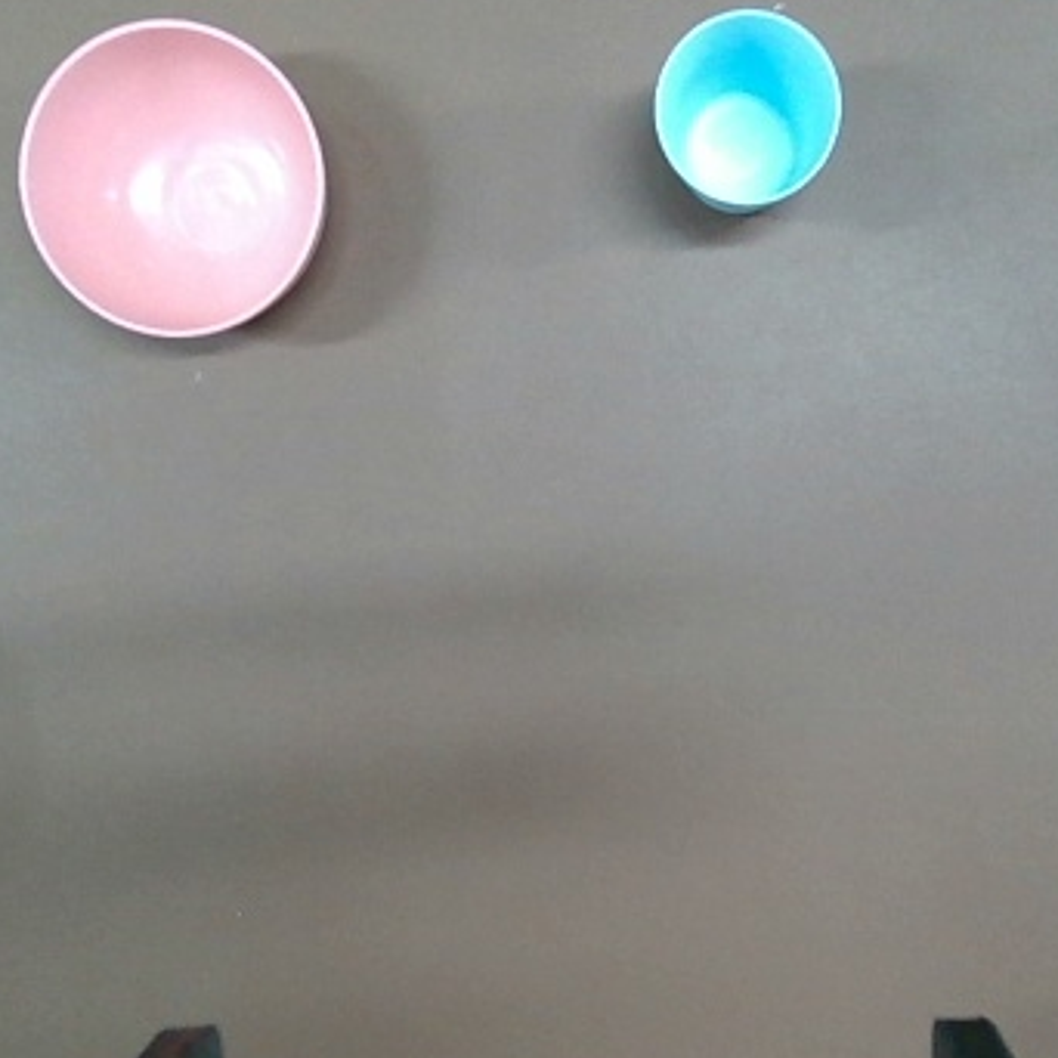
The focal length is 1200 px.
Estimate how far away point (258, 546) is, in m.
0.599
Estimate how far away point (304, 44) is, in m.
0.566
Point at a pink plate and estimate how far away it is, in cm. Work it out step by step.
Pixel: (171, 171)
Edges: (65, 285), (277, 73)
Apparent span = √((277 - 65)² + (285 - 73)²) = 300 px
Real span ≈ 13.3 cm
Depth = focal length · real span / apparent span = 1200 · 13.3 / 300 = 53.2 cm
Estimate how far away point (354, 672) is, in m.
0.606
